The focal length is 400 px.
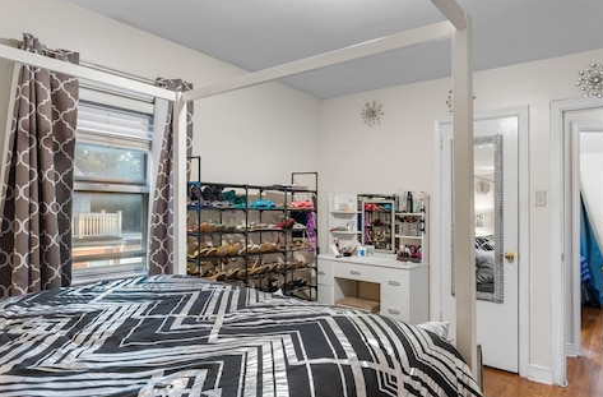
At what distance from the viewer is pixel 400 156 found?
3.73 meters

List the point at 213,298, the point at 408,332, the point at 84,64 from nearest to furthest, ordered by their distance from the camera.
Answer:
the point at 408,332
the point at 213,298
the point at 84,64

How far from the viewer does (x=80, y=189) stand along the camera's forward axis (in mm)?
2548

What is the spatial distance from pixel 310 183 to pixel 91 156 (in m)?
2.05

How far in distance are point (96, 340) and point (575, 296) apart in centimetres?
386

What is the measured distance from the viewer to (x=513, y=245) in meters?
3.07

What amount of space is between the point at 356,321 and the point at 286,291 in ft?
8.30

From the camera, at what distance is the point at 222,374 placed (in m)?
0.82

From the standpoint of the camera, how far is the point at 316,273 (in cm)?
386

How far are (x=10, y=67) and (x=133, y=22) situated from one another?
0.76 m

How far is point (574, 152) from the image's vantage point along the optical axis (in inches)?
131

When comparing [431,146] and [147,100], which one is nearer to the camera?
[147,100]

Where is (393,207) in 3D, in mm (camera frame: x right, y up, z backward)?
(869, -90, -3679)

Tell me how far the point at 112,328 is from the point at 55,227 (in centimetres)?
131

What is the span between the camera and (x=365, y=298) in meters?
3.90

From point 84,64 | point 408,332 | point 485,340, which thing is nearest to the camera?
point 408,332

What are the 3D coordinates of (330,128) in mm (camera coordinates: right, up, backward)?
(322, 733, -4253)

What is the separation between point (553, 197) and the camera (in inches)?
114

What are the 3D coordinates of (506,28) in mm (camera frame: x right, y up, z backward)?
(1323, 1082, -2553)

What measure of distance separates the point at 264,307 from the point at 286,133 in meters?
2.71

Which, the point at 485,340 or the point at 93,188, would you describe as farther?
the point at 485,340

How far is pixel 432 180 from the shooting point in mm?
3503

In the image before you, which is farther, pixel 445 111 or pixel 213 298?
pixel 445 111
